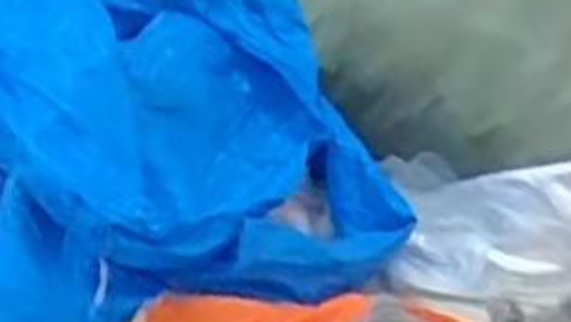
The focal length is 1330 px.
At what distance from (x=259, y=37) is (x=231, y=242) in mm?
360

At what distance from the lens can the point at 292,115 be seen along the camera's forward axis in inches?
72.88

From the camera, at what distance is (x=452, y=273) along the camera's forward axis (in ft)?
6.391

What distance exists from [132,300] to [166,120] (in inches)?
10.14

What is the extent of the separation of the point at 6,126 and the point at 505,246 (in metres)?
0.726

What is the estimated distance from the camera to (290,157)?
184.1cm

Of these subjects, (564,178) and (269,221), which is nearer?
(269,221)

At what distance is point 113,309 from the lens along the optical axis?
1681 mm

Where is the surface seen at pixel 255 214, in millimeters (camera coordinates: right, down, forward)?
(-37, 68, 1704)

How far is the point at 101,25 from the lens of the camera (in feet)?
6.051

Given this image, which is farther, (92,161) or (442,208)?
(442,208)

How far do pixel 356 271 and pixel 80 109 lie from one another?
419 millimetres

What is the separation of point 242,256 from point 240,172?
16.7 cm

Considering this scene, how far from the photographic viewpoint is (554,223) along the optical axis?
1.899m

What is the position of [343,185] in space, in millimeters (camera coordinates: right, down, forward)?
(82, 35, 1881)

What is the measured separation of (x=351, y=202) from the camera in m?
1.873

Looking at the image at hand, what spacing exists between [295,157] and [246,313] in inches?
12.74

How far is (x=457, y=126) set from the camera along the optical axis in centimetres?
202.7

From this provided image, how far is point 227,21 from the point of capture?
6.380 ft

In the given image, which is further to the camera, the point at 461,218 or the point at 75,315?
the point at 461,218

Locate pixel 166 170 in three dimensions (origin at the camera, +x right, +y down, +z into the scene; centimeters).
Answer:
(-15.5, 1.2, 174.6)
